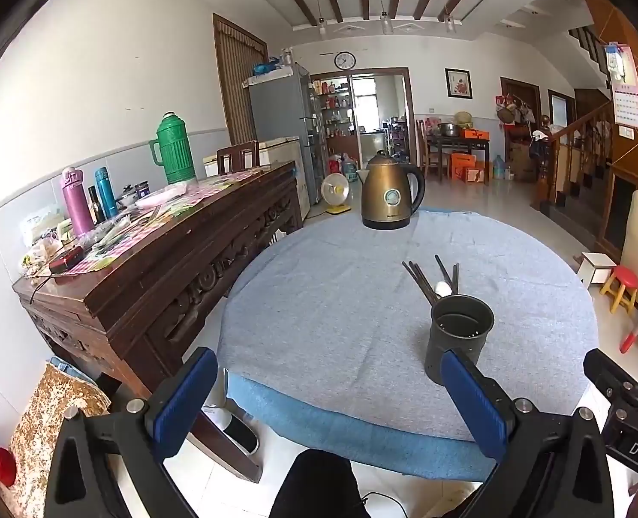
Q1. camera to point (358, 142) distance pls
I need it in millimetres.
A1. approximately 4173 mm

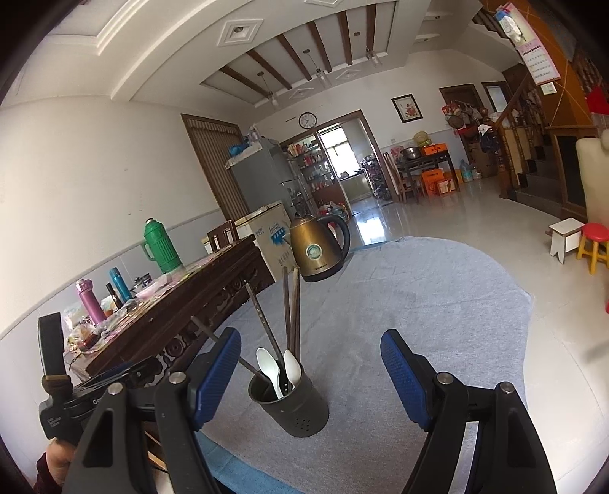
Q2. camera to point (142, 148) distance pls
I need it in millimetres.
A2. approximately 1561 mm

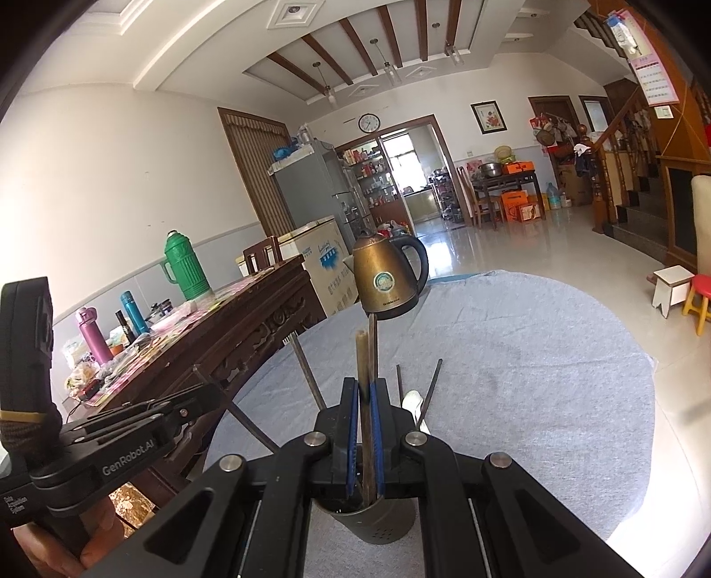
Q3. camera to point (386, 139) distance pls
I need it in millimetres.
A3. approximately 3789 mm

